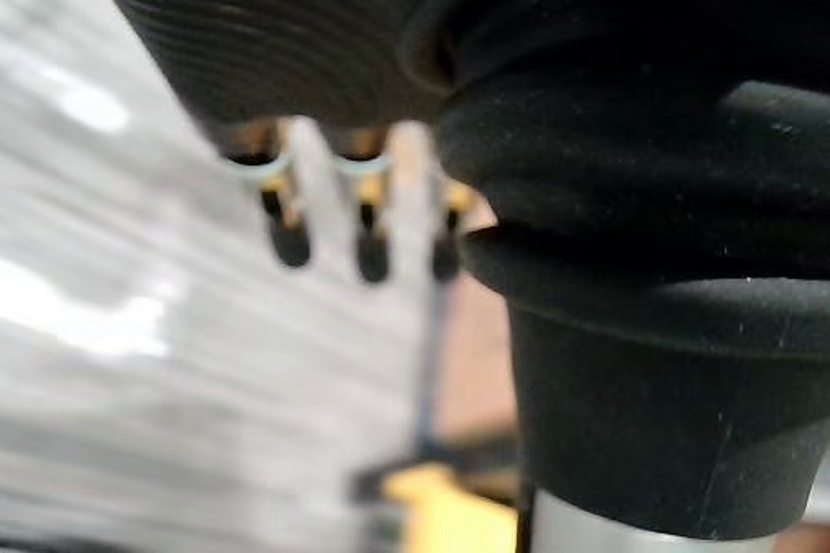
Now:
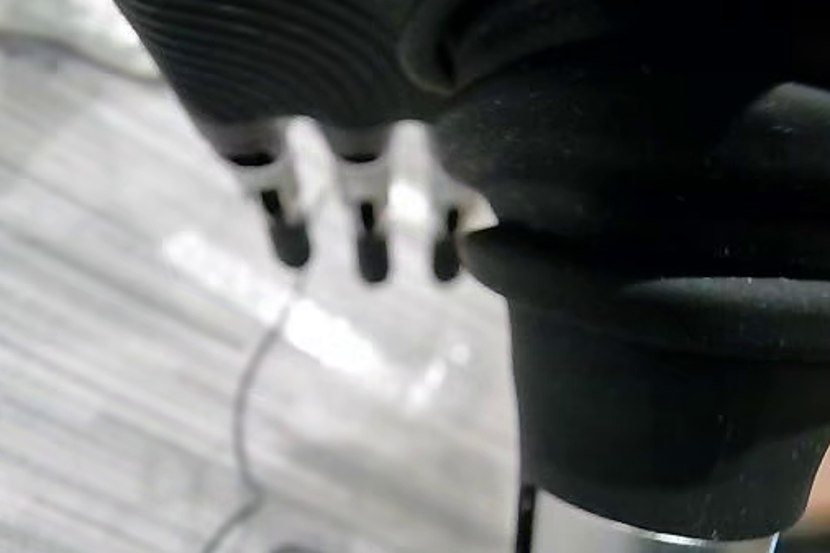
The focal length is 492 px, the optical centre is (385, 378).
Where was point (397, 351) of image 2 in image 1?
[95, 294]
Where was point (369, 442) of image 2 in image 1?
[58, 400]
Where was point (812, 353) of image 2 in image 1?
on the gripper
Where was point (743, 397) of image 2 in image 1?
on the gripper
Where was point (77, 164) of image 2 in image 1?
out of view
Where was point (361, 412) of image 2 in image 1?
[45, 367]
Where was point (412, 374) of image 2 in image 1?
[116, 320]
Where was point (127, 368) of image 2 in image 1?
out of view
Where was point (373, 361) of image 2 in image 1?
[61, 306]
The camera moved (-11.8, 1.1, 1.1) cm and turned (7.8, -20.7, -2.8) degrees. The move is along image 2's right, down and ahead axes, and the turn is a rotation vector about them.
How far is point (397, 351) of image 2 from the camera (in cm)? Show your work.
In image 1: (95, 294)
Lens distortion: small
Corrected for the turn = (95, 294) rotated by (-7.8, 20.7, 2.8) degrees = (304, 360)
Shift in x = 304 - 397 = -93 px
Pixels from centre = 304 - 385 = -81 px
Depth = (focal length * move right - pixels from centre * move ahead) / shift = (492 * (-11.8) - (-81) * 1.1) / (-93) = (-5805.6 - (-89.1)) / (-93) = -5716.5 / (-93) = 61.5 cm
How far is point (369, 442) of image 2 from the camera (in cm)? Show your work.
In image 1: (58, 400)
Lens distortion: small
Corrected for the turn = (58, 400) rotated by (-7.8, 20.7, 2.8) degrees = (268, 450)
Shift in x = 268 - 369 = -101 px
Pixels from centre = 268 - 385 = -117 px
Depth = (focal length * move right - pixels from centre * move ahead) / shift = (492 * (-11.8) - (-117) * 1.1) / (-101) = (-5805.6 - (-128.7)) / (-101) = -5676.9 / (-101) = 56.2 cm
